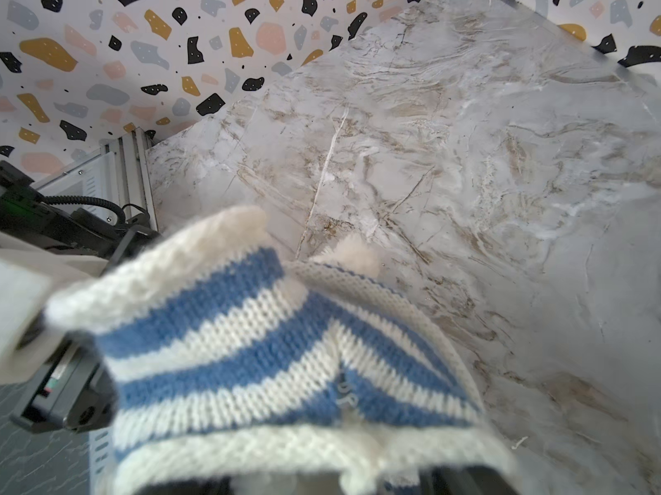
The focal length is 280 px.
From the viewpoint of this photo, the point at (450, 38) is 49.0 centimeters away.
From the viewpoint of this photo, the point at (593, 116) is 38.3 centimeters away.
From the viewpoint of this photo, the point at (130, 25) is 44.0 centimeters away.
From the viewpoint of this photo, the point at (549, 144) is 37.8 centimeters away.
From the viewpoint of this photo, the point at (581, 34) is 45.6 centimeters away.
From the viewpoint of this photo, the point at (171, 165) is 49.7 centimeters away.
